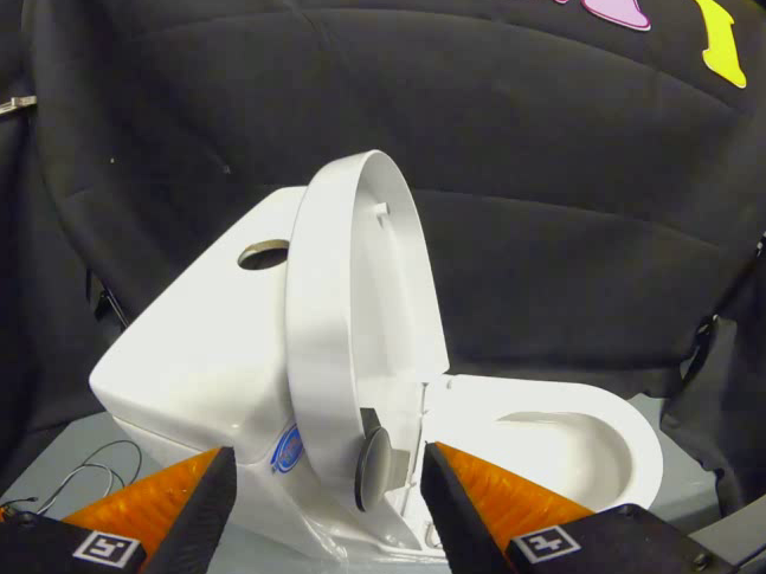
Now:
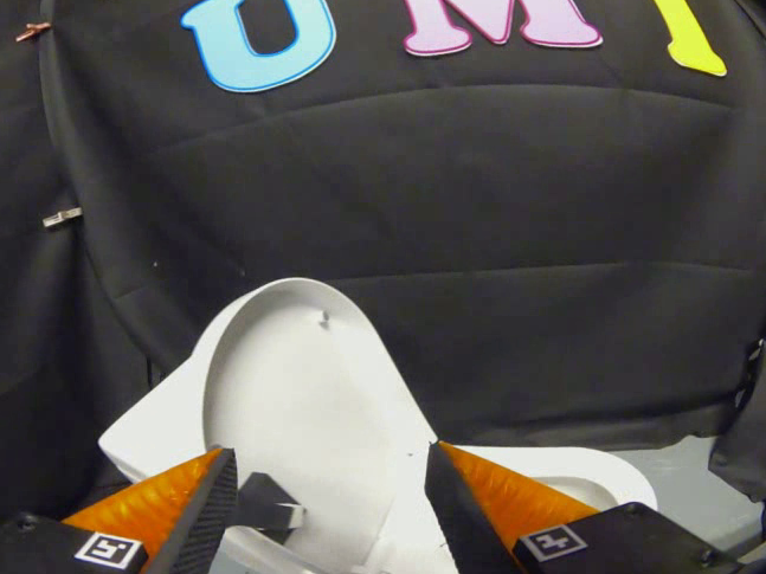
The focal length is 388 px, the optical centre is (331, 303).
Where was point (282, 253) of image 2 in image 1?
[278, 149]
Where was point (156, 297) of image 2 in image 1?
[109, 199]
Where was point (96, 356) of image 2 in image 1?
[31, 267]
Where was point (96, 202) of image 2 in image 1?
[56, 90]
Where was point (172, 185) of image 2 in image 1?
[156, 70]
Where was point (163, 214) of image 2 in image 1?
[137, 104]
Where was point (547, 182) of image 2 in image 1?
[571, 128]
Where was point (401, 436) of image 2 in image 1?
[416, 361]
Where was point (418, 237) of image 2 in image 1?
[434, 155]
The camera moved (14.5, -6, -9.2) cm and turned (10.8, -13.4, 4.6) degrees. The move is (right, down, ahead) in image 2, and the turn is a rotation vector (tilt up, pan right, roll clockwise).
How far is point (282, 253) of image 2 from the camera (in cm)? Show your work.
Match in image 1: (278, 149)
Lens distortion: too large to triangulate
Depth ≈ 82.8 cm
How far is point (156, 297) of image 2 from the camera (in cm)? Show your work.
Match in image 1: (109, 199)
Lens distortion: too large to triangulate
Depth ≈ 98.0 cm
